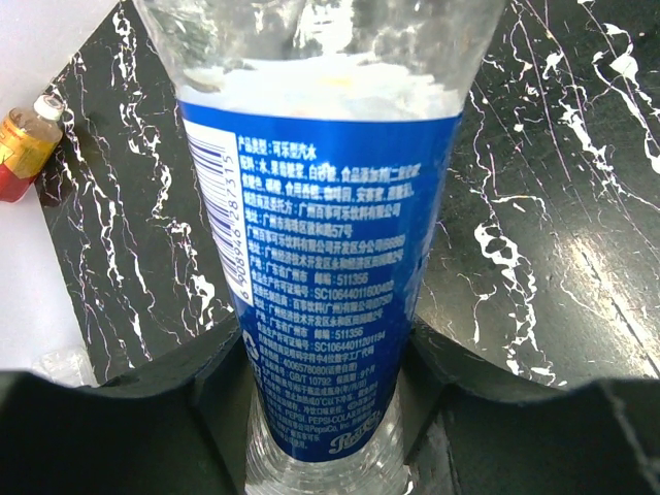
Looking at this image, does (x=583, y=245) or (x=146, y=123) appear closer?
(x=583, y=245)

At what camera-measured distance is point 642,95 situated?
289 mm

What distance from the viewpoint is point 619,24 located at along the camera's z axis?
0.296 meters

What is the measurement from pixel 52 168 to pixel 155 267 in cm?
26.8

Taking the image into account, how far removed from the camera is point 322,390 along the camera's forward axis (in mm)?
83

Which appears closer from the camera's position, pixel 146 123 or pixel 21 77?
pixel 146 123

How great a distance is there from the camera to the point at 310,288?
69 millimetres

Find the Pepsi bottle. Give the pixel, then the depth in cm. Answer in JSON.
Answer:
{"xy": [319, 236], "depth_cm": 6.4}

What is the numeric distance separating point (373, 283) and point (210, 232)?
0.420 m

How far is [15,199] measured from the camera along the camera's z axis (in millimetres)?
612

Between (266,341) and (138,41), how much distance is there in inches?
22.84

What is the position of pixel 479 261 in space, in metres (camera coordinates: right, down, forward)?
(0.124, 0.009, 0.337)

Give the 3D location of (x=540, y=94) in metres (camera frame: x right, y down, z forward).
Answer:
(0.167, -0.125, 0.318)

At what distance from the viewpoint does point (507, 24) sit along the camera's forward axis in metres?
0.328

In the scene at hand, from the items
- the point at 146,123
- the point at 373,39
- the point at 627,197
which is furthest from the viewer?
the point at 146,123

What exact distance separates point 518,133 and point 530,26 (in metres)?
0.087

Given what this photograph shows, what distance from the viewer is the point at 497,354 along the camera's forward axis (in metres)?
0.330

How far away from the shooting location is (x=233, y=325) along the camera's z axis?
0.109m
